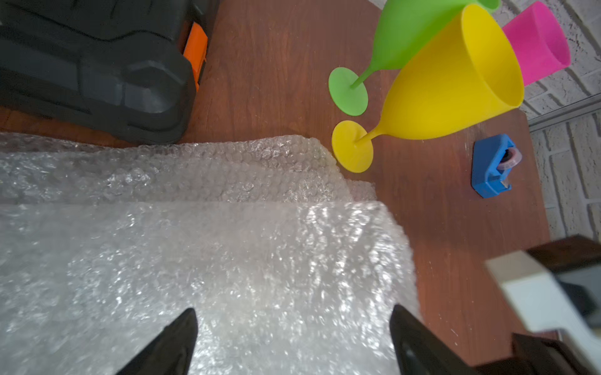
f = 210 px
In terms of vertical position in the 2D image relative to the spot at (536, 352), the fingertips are further up.
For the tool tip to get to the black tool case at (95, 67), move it 118 mm to the left, 94 mm up and 79 mm forward.
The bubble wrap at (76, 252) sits 163 mm from the gripper's fingertips.
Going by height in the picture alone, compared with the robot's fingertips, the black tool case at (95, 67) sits higher.
